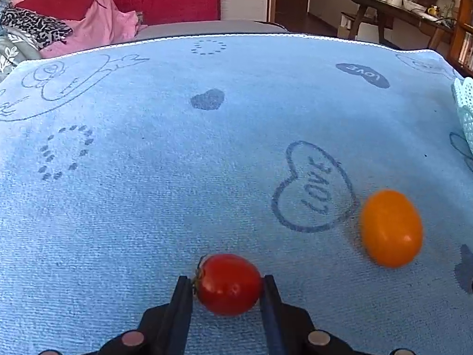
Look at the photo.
Tell me if the red tomato at x=227, y=282 would slide into a 4.9 centimetres opening without touching the sides.
1) No
2) Yes

2) Yes

Which is nearer to us in this shot, the red tomato at x=227, y=282 or the blue towel?
1) the blue towel
2) the red tomato

2) the red tomato

the depth at the orange fruit at x=390, y=221?
1) 22.6 centimetres
2) 13.1 centimetres
3) 39.2 centimetres
4) 67.8 centimetres

2) 13.1 centimetres

